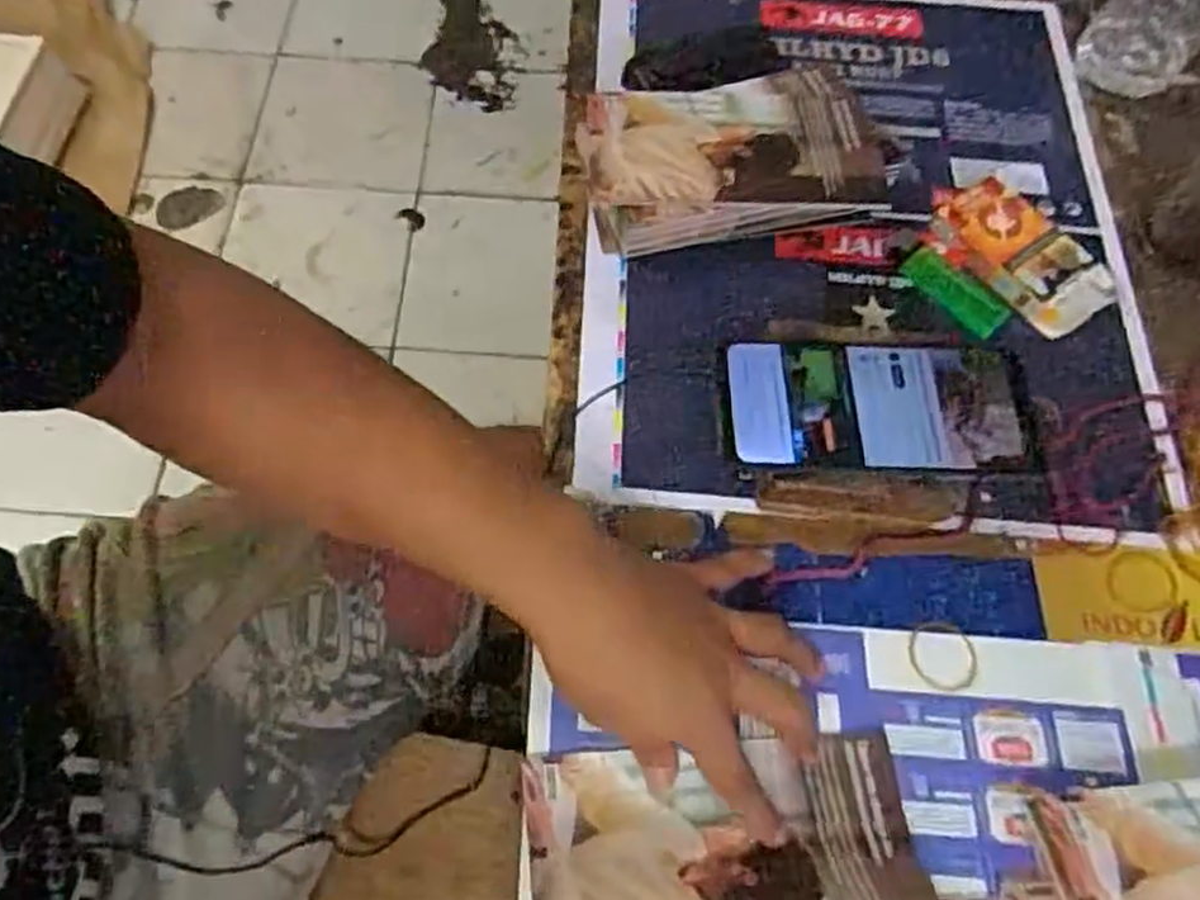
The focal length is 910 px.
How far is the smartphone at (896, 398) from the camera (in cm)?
46.6
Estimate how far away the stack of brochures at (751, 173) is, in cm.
57.9
